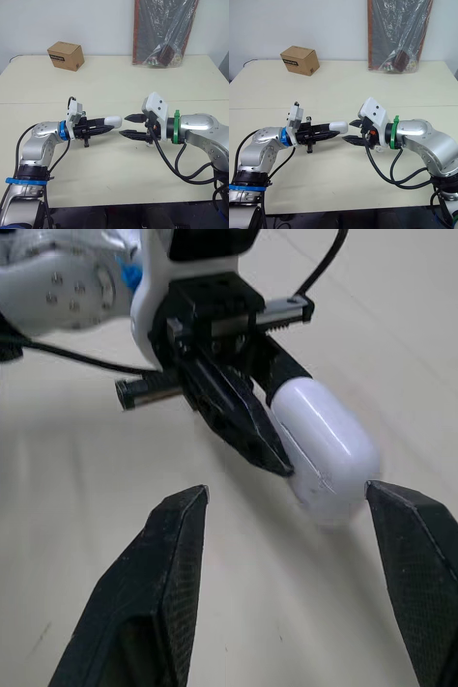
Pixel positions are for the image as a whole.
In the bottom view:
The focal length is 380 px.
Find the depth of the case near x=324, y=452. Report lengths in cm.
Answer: 13
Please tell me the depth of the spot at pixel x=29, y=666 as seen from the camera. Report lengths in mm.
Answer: 210
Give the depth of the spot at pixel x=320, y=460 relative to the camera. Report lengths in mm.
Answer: 131
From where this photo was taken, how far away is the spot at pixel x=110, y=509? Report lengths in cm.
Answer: 27
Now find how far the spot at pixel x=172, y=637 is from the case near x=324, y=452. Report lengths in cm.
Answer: 8
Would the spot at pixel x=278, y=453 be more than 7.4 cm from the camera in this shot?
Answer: yes
